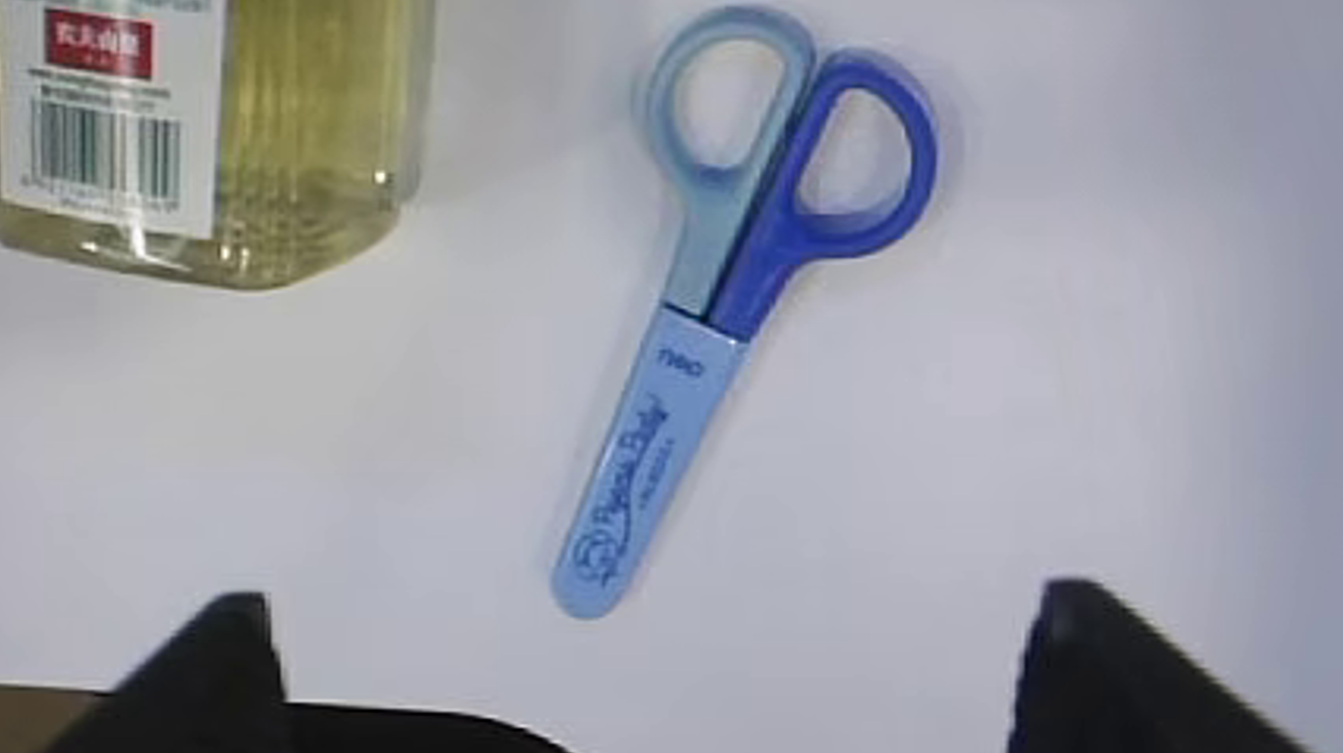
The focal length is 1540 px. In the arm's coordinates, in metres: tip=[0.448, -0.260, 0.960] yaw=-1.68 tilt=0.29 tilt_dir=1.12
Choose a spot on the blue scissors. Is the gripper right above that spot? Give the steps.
Blue scissors: at (732, 285)
Going straight down, the gripper lands at: (876, 154)
Offset right in the image ≈ -0.024 m
Offset up in the image ≈ -0.024 m
Image right, in the arm's axes = (cos(yaw), sin(yaw)) = (cos(-1.68), sin(-1.68)) = (-0.109, -0.994)
Image up, in the arm's axes = (-sin(yaw), cos(yaw)) = (0.994, -0.109)
Move = offset right × image right + offset up × image up = -0.024 × (-0.109, -0.994) + (-0.024) × (0.994, -0.109) = (-0.021, 0.026) m
Target = tip + move = (0.448, -0.260) + (-0.021, 0.026) = (0.427, -0.234) m
Length of the move = √((-0.021)² + 0.026²) = 0.033 m
Lined up (within 0.02 m)? 0.033 ≥ 0.02, so no
